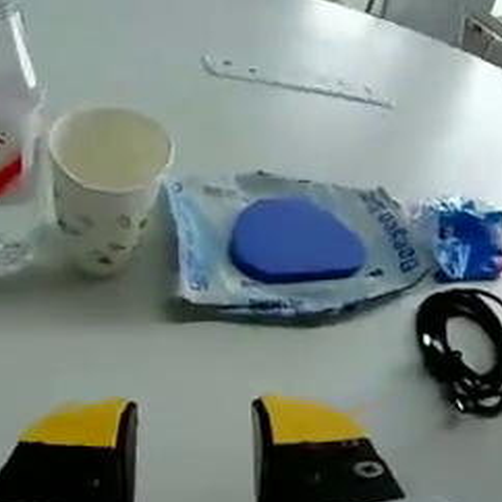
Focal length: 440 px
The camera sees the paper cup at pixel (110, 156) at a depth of 26.1 centimeters.
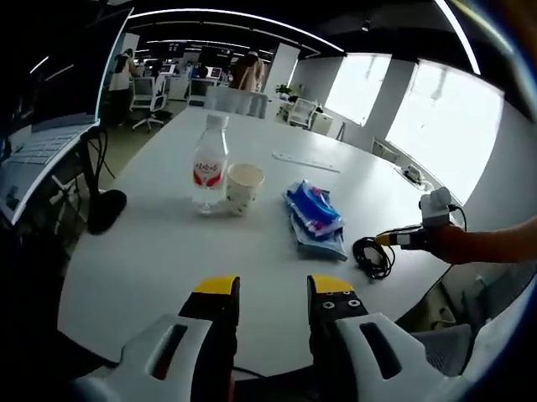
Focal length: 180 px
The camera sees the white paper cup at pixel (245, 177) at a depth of 34.0 centimeters.
